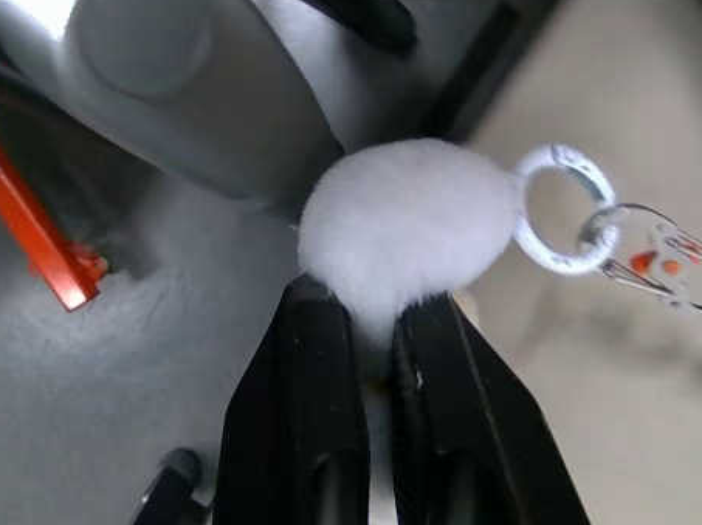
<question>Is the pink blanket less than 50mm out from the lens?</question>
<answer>No pink blanket visible</answer>
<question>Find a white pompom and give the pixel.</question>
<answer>column 406, row 229</answer>
